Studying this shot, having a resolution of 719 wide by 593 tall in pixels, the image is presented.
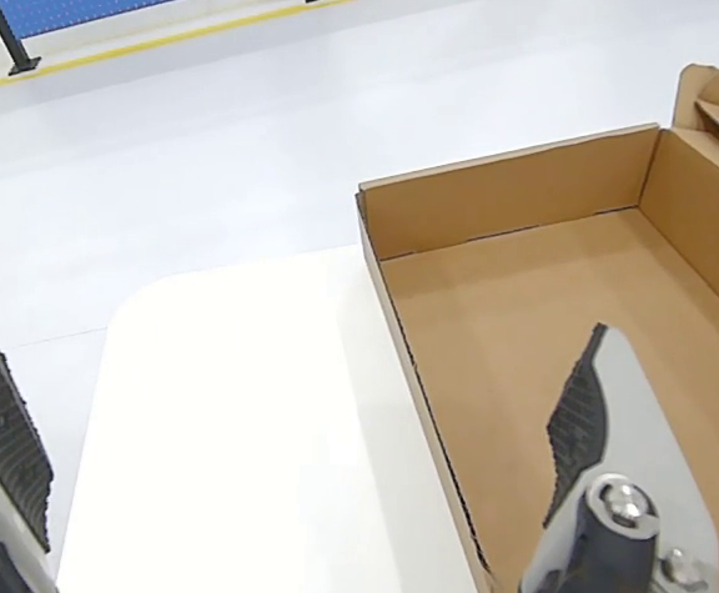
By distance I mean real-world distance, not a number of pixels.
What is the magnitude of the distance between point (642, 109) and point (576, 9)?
2.246ft

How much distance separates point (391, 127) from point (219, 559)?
1667mm

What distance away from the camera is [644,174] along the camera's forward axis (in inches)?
17.64

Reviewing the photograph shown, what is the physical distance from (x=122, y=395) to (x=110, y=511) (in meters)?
0.082

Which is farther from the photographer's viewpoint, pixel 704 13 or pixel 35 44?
pixel 35 44

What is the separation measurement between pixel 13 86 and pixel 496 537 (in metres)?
2.761

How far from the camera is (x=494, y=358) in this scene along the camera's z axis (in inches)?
14.95

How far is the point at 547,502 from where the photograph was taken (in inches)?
12.44

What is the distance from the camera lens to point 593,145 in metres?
0.424

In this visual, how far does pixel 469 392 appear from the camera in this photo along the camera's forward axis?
0.364 metres

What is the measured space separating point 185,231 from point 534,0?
1.625 meters

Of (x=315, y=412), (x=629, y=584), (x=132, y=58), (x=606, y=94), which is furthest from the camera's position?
(x=132, y=58)

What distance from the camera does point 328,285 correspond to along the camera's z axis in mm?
440

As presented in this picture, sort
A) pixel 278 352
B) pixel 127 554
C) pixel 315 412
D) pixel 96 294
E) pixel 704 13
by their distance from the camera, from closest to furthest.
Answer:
pixel 127 554 → pixel 315 412 → pixel 278 352 → pixel 96 294 → pixel 704 13

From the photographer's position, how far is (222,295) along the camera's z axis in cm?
44.0

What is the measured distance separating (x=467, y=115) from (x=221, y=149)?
75.4cm

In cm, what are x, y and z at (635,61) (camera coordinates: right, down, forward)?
(84.6, -72.1, 194.3)

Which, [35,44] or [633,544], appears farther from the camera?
[35,44]

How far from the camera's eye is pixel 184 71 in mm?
2247

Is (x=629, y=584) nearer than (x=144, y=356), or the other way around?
(x=629, y=584)

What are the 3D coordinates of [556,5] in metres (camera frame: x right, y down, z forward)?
(0.713, -1.060, 2.267)

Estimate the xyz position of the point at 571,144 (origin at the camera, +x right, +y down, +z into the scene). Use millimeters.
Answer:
(140, -102, 421)

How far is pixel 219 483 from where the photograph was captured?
33.4cm
